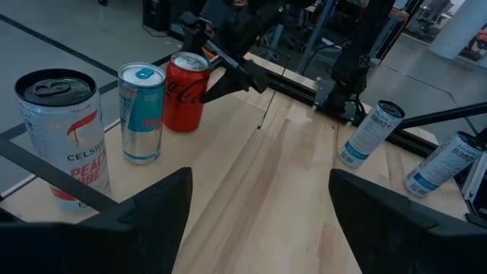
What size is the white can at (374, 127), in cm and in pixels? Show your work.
True size ≈ 16.2 cm
Endpoints: (343, 162), (395, 105)
Size in the image = √((395 - 343)² + (162 - 105)²) = 77 px
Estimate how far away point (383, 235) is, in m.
0.074
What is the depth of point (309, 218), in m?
0.429
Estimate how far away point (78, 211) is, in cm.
27.9
